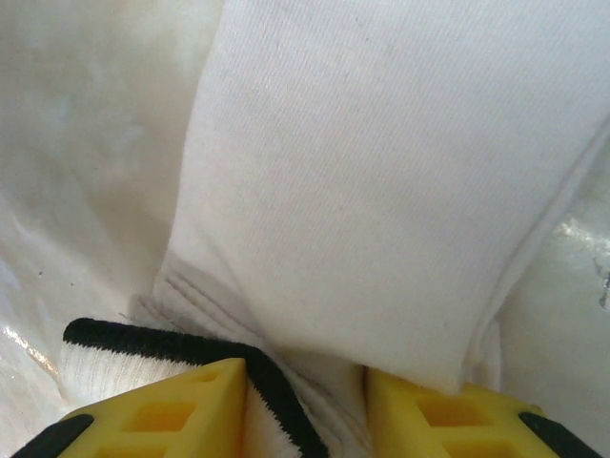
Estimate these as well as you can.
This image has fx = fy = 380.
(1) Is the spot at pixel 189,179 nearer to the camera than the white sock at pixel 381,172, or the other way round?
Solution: The white sock at pixel 381,172 is the nearer one.
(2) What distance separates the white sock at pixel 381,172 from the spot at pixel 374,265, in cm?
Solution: Straight line: 2.0cm.
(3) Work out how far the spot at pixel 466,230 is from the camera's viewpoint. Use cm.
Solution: It's about 7.4cm away.
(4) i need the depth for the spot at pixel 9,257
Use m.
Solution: It's 0.144m away.
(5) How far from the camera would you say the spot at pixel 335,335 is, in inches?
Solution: Close to 3.3in.
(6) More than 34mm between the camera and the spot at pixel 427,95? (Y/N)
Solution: Y
